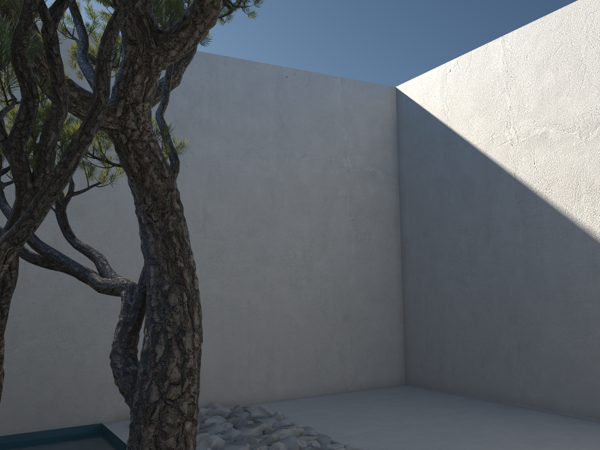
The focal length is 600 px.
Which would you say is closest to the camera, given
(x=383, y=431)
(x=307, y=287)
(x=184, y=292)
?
(x=184, y=292)

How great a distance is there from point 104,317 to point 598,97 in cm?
360

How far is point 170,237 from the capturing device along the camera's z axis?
1.46m

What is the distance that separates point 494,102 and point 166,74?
3.46 m

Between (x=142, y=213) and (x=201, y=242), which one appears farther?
(x=201, y=242)

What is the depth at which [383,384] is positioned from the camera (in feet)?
17.3

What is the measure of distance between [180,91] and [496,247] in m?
2.68

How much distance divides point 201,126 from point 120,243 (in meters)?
1.11

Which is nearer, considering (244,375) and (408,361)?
(244,375)

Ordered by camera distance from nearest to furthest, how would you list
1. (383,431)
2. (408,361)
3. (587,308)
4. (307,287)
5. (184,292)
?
1. (184,292)
2. (383,431)
3. (587,308)
4. (307,287)
5. (408,361)

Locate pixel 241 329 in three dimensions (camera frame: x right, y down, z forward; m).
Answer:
(-0.46, 0.82, 4.65)

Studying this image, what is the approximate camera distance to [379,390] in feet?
16.7

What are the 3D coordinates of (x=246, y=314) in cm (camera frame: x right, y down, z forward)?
(-42, 70, 468)

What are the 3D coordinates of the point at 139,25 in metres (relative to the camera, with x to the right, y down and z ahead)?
(-0.35, -0.44, 1.34)

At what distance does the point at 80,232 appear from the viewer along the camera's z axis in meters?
4.12

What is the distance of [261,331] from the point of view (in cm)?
473

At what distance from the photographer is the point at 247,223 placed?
4770 mm

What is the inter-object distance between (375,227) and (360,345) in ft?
3.50

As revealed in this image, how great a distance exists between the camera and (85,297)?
13.4 feet

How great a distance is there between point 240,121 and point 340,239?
4.32ft

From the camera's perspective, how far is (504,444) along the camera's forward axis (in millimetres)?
3286

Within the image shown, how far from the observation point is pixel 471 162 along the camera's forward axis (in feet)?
15.8
